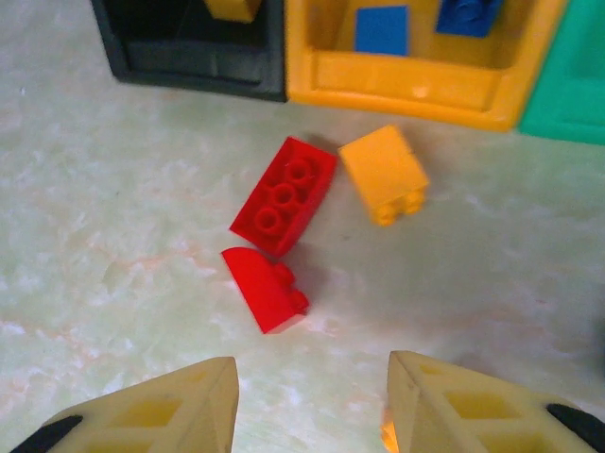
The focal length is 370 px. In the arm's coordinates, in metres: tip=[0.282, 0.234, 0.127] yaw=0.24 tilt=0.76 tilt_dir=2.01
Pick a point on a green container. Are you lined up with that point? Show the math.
Green container: at (565, 108)
Going straight down, the gripper lands at: (351, 356)
Gap right in the picture ≈ 0.110 m
Gap up in the picture ≈ 0.108 m
Picture right, in the arm's axes = (cos(yaw), sin(yaw)) = (cos(0.24), sin(0.24)) = (0.971, 0.238)
Picture up, in the arm's axes = (-sin(yaw), cos(yaw)) = (-0.238, 0.971)
Move = gap right × picture right + gap up × picture up = 0.110 × (0.971, 0.238) + 0.108 × (-0.238, 0.971) = (0.081, 0.131) m
New position = tip + move = (0.282, 0.234) + (0.081, 0.131) = (0.363, 0.365) m
Distance to move = √(0.081² + 0.131²) = 0.154 m
Lined up (within 0.02 m)? 0.154 ≥ 0.02, so no
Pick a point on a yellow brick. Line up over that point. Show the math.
Yellow brick: at (389, 178)
Going straight down, the gripper lands at: (351, 356)
Gap right in the picture ≈ 0.028 m
Gap up in the picture ≈ 0.085 m
Picture right, in the arm's axes = (cos(yaw), sin(yaw)) = (cos(0.24), sin(0.24)) = (0.971, 0.238)
Picture up, in the arm's axes = (-sin(yaw), cos(yaw)) = (-0.238, 0.971)
Move = gap right × picture right + gap up × picture up = 0.028 × (0.971, 0.238) + 0.085 × (-0.238, 0.971) = (0.007, 0.089) m
New position = tip + move = (0.282, 0.234) + (0.007, 0.089) = (0.289, 0.323) m
Distance to move = √(0.007² + 0.089²) = 0.089 m
Already lined up (within 0.02 m)? 0.089 ≥ 0.02, so no
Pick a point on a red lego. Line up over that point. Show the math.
Red lego: at (282, 203)
Going straight down, the gripper lands at: (351, 356)
Gap right in the picture ≈ -0.032 m
Gap up in the picture ≈ 0.083 m
Picture right, in the arm's axes = (cos(yaw), sin(yaw)) = (cos(0.24), sin(0.24)) = (0.971, 0.238)
Picture up, in the arm's axes = (-sin(yaw), cos(yaw)) = (-0.238, 0.971)
Move = gap right × picture right + gap up × picture up = -0.032 × (0.971, 0.238) + 0.083 × (-0.238, 0.971) = (-0.051, 0.073) m
New position = tip + move = (0.282, 0.234) + (-0.051, 0.073) = (0.231, 0.307) m
Distance to move = √((-0.051)² + 0.073²) = 0.089 m
Already lined up (within 0.02 m)? 0.089 ≥ 0.02, so no
